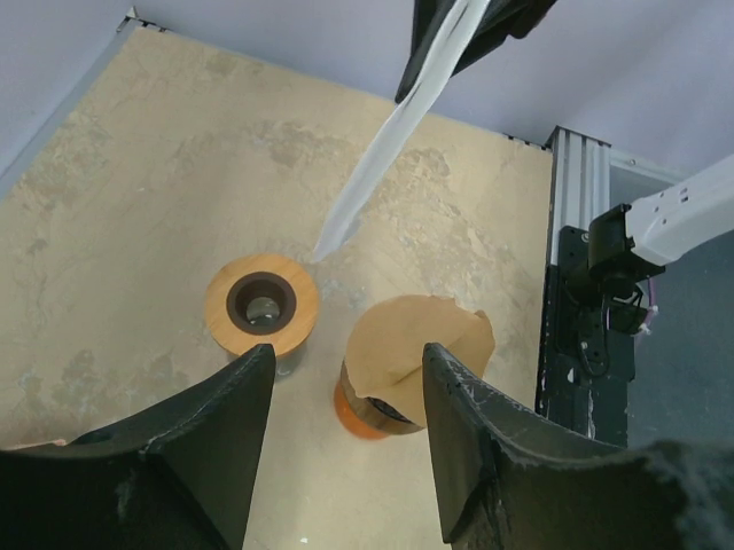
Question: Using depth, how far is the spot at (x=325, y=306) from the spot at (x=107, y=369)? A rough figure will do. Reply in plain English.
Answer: My estimate is 25 cm.

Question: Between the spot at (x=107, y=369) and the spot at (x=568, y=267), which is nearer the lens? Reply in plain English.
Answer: The spot at (x=107, y=369), it seems.

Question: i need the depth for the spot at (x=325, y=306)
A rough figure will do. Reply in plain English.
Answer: Looks like 56 cm.

